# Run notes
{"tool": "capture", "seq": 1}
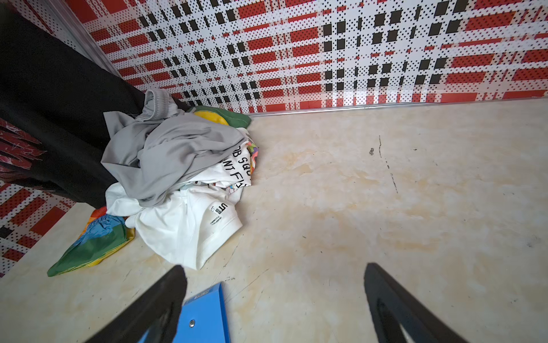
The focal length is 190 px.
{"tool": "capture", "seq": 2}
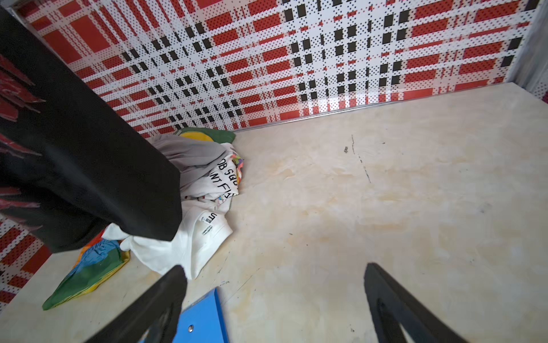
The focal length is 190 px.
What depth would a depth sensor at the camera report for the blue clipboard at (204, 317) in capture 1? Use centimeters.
The depth is 25.7 cm.

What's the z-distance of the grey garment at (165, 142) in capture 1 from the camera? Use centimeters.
35.1 cm.

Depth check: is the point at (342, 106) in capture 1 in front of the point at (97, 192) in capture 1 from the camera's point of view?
no

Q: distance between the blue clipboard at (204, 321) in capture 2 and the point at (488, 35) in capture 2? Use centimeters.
Estimated: 75.3 cm.

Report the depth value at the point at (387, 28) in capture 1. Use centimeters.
Maybe 41.8 cm.

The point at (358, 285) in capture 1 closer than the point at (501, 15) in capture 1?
yes

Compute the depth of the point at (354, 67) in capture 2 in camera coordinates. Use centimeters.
About 51.4 cm.

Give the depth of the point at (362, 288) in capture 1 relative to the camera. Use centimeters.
Roughly 25.1 cm.

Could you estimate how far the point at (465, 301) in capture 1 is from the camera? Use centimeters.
Somewhere near 22.2 cm.

